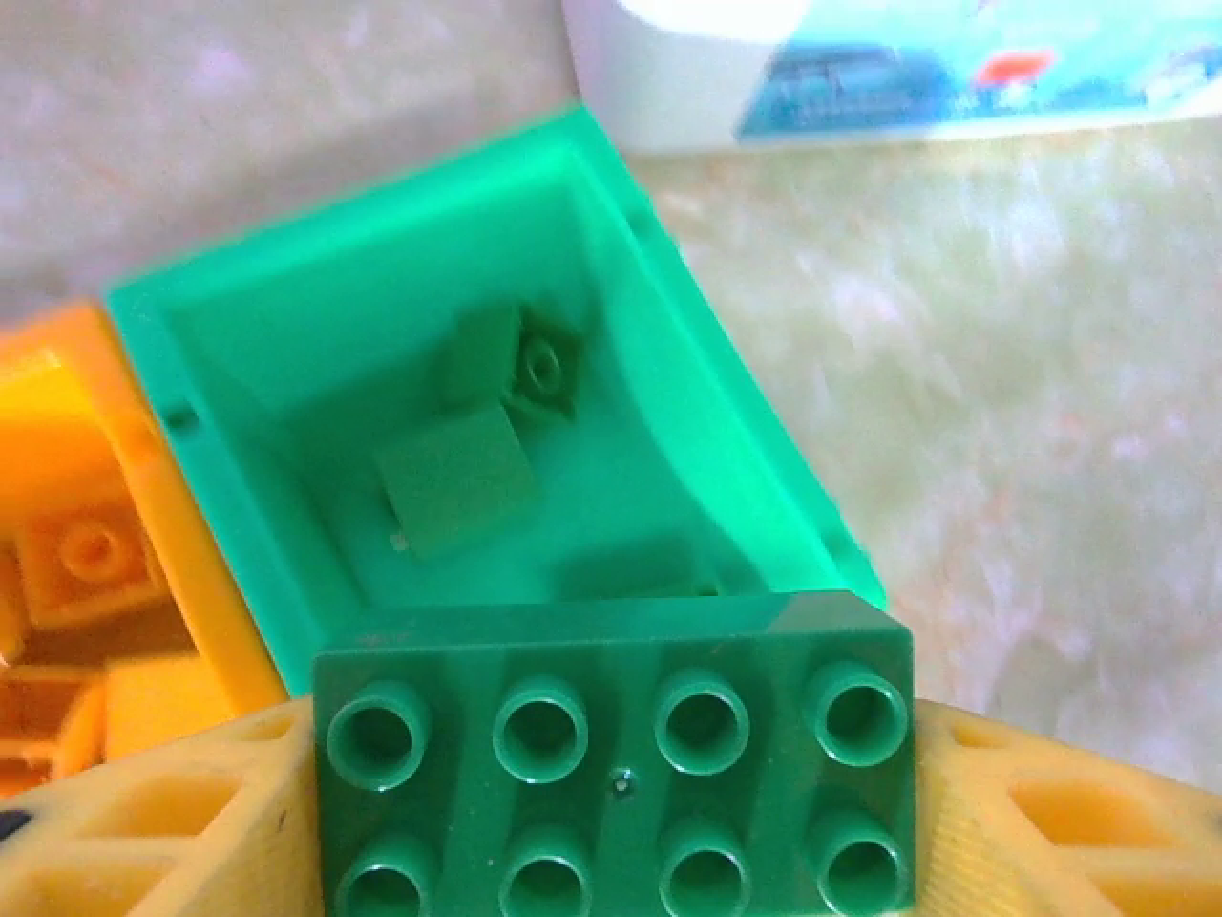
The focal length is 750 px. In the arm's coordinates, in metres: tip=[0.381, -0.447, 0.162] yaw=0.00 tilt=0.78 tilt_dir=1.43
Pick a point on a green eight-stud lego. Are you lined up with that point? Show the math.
Green eight-stud lego: pixel (611, 755)
Spot straight below the gripper: (619, 692)
Gap right in the picture ≈ -0.003 m
Gap up in the picture ≈ -0.005 m
Picture right, in the arm's axes = (cos(yaw), sin(yaw)) = (cos(0.00), sin(0.00)) = (1.000, 0.000)
Picture up, in the arm's axes = (-sin(yaw), cos(yaw)) = (0.000, 1.000)
Move = gap right × picture right + gap up × picture up = -0.003 × (1.000, 0.000) + (-0.005) × (0.000, 1.000) = (-0.003, -0.005) m
Goal = tip + move = (0.381, -0.447) + (-0.003, -0.005) = (0.378, -0.452) m
Distance to move = √((-0.003)² + (-0.005)²) = 0.006 m
Lined up (within 0.02 m)? 0.006 < 0.02, so yes
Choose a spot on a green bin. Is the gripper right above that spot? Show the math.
Green bin: pixel (210, 316)
Spot straight below the gripper: (619, 692)
Gap right in the picture ≈ -0.086 m
Gap up in the picture ≈ 0.079 m
Picture right, in the arm's axes = (cos(yaw), sin(yaw)) = (cos(0.00), sin(0.00)) = (1.000, 0.000)
Picture up, in the arm's axes = (-sin(yaw), cos(yaw)) = (0.000, 1.000)
Move = gap right × picture right + gap up × picture up = -0.086 × (1.000, 0.000) + 0.079 × (0.000, 1.000) = (-0.086, 0.079) m
Goal = tip + move = (0.381, -0.447) + (-0.086, 0.079) = (0.295, -0.368) m
Distance to move = √((-0.086)² + 0.079²) = 0.117 m
Lined up (within 0.02 m)? 0.117 ≥ 0.02, so no
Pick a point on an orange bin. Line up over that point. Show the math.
Orange bin: pixel (58, 373)
Spot straight below the gripper: (619, 692)
Gap right in the picture ≈ -0.113 m
Gap up in the picture ≈ 0.062 m
Picture right, in the arm's axes = (cos(yaw), sin(yaw)) = (cos(0.00), sin(0.00)) = (1.000, 0.000)
Picture up, in the arm's axes = (-sin(yaw), cos(yaw)) = (0.000, 1.000)
Move = gap right × picture right + gap up × picture up = -0.113 × (1.000, 0.000) + 0.062 × (0.000, 1.000) = (-0.113, 0.062) m
Goal = tip + move = (0.381, -0.447) + (-0.113, 0.062) = (0.268, -0.385) m
Distance to move = √((-0.113)² + 0.062²) = 0.129 m
Lined up already (within 0.02 m)? 0.129 ≥ 0.02, so no
